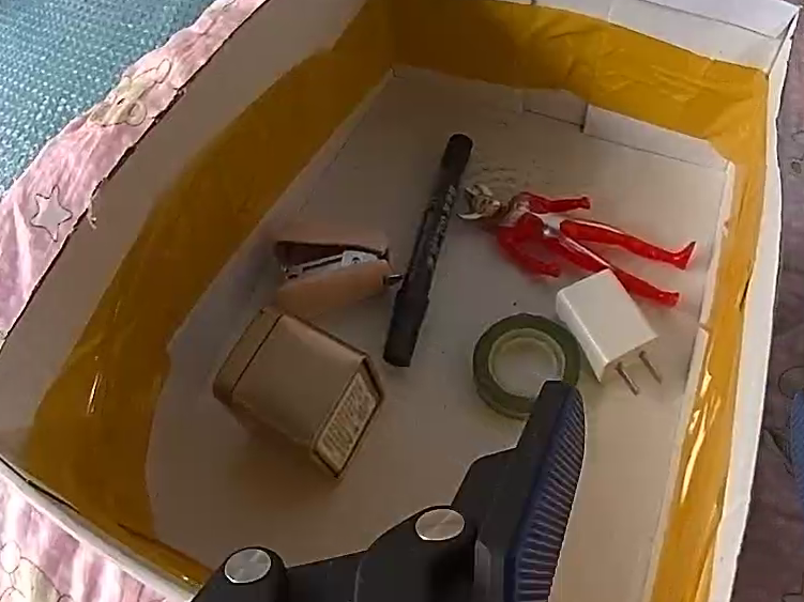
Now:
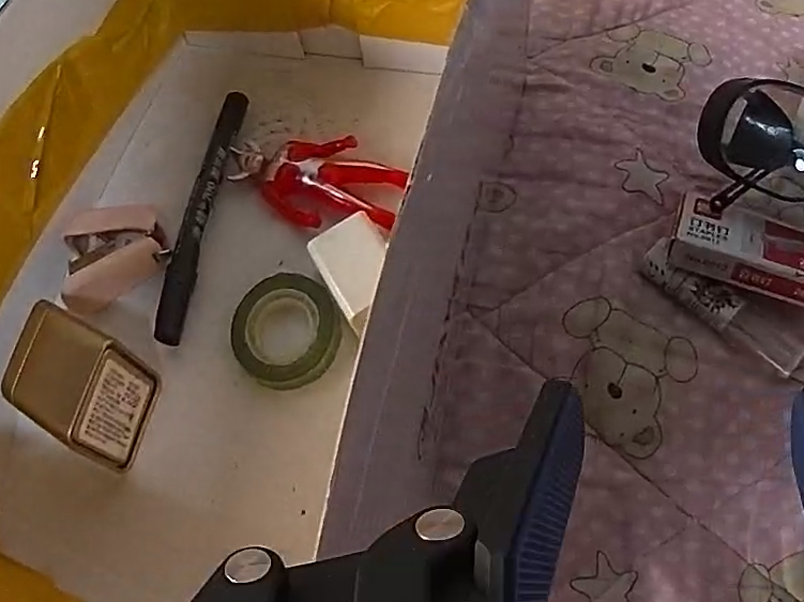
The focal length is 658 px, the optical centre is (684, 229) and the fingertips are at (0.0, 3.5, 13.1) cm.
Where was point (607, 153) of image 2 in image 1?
out of view
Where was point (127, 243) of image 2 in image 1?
[355, 260]
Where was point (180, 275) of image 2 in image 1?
[414, 300]
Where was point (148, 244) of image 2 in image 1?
[378, 265]
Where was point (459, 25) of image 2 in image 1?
[770, 132]
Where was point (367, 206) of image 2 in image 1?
[609, 266]
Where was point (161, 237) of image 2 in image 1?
[389, 261]
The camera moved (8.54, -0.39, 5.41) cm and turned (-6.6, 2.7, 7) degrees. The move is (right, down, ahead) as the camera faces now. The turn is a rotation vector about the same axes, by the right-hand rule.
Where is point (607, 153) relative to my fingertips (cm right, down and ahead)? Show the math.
Same point in image 1: out of view, so can't triangulate
Estimated depth ≈ 31.4 cm
Right of the camera = (x - centre x) * depth / focal length = (607 - 684) * 31.4 / 658 = -3.7 cm
Down from the camera = (y - centre y) * depth / focal length = (153 - 229) * 31.4 / 658 = -3.6 cm
Offset = (right, down, depth) - fingertips = (-3.7, -3.6, 31.4) - (0.0, 3.5, 13.1) = (-3.7, -7.1, 18.3) cm
Between the fingers? no
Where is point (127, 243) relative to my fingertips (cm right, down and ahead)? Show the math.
Same point in image 1: (355, 260)
Lens distortion: too large to triangulate
Estimated depth ≈ 21.6 cm
Right of the camera ≈ -25.0 cm
Down from the camera ≈ 0.6 cm
Offset = (right, down, depth) - fingertips = (-25.0, 0.6, 21.6) - (0.0, 3.5, 13.1) = (-25.0, -2.9, 8.5) cm
Between the fingers? no
